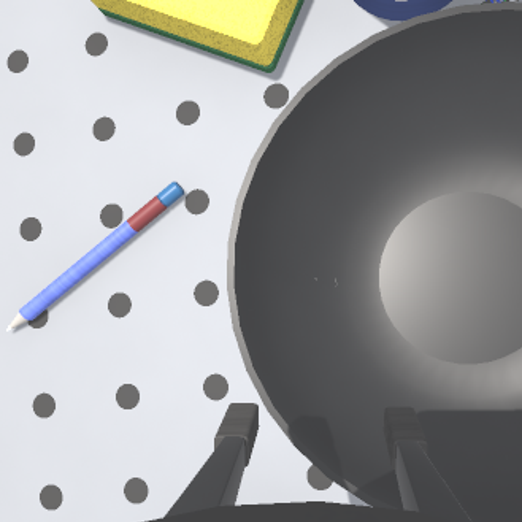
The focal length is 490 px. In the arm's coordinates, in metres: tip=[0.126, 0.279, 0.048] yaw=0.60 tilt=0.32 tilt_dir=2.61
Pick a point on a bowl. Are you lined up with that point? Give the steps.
Bowl: at (494, 264)
Going straight down, the gripper lands at: (346, 386)
Error right in the image ≈ 0.066 m
Error up in the image ≈ 0.057 m
Image right, in the arm's axes = (cos(yaw), sin(yaw)) = (cos(0.60), sin(0.60)) = (0.825, 0.565)
Image up, in the arm's axes = (-sin(yaw), cos(yaw)) = (-0.565, 0.825)
Move = error right * image right + error up * image up = 0.066 * (0.825, 0.565) + 0.057 * (-0.565, 0.825) = (0.022, 0.084) m
New position = tip + move = (0.126, 0.279) + (0.022, 0.084) = (0.148, 0.363) m
Length of the move = sqrt(0.022^2 + 0.084^2) = 0.087 m
Lined up (within 0.02 m)? 0.087 >= 0.02, so no
